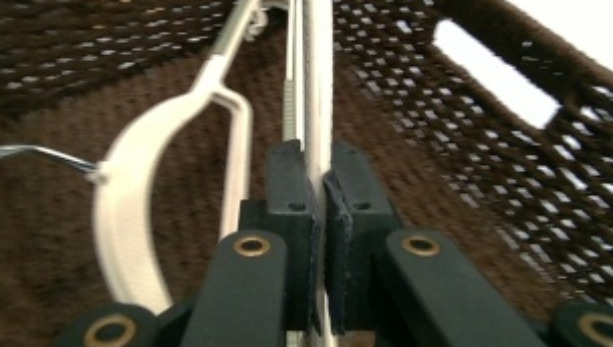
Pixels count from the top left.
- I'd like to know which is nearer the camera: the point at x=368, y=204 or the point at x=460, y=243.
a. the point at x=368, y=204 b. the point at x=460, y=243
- a. the point at x=368, y=204
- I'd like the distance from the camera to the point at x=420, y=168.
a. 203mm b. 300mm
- b. 300mm
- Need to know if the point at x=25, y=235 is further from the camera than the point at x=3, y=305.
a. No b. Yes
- b. Yes
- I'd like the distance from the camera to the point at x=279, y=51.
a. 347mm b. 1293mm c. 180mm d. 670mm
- a. 347mm
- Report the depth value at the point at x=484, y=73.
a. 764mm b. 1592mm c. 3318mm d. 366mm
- d. 366mm
